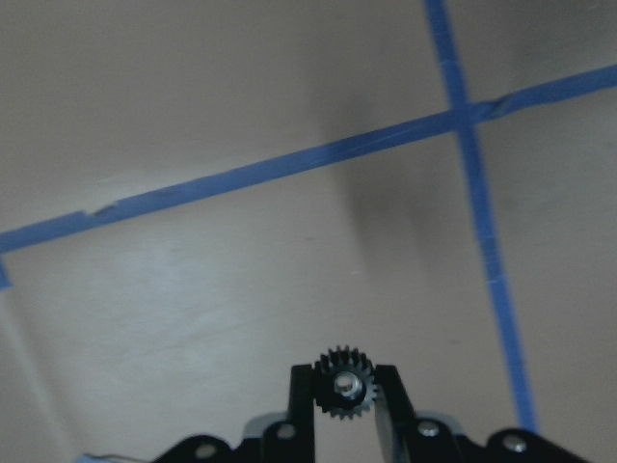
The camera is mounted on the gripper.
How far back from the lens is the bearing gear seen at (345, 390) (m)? approx. 0.147 m
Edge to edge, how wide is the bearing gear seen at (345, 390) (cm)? approx. 2.0 cm
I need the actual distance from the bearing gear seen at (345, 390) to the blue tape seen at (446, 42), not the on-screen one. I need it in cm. approx. 16.3 cm
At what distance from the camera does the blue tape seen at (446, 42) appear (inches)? approx. 8.2 in
